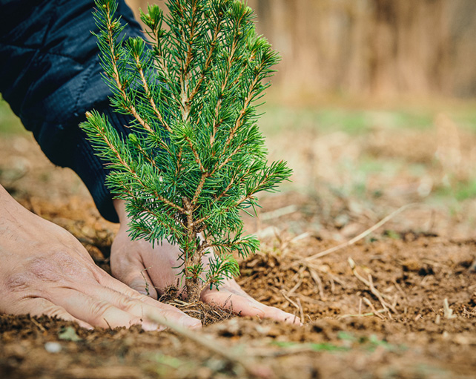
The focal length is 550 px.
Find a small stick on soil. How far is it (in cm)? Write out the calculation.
Location: (362, 235)
Edges: (307, 260), (417, 202)
Size in the image = √((417 − 307)² + (260 − 202)²) = 124 px
Actual size ≈ 11.5 cm
Distance from the camera = focal length × actual size ÷ size in the image = 550 × 11.5 ÷ 124 = 51.0 cm
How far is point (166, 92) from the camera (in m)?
0.345
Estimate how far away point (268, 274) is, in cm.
44.8
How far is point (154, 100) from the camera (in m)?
0.345
